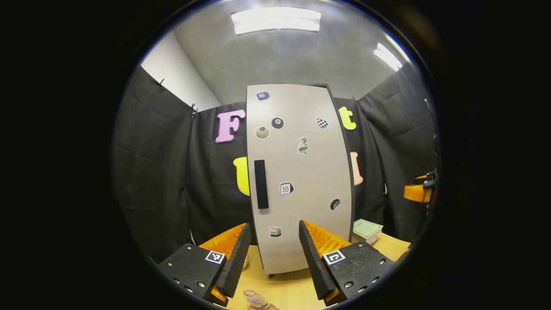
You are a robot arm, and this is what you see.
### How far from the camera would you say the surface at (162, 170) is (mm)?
about 839 millimeters

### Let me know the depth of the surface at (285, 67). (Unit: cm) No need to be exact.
about 206 centimeters

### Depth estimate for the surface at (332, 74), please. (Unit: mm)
about 2087 millimeters

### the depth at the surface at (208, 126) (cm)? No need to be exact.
about 117 centimeters

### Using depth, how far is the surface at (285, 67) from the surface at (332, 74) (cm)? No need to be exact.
about 95 centimeters

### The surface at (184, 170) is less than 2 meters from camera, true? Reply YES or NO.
YES

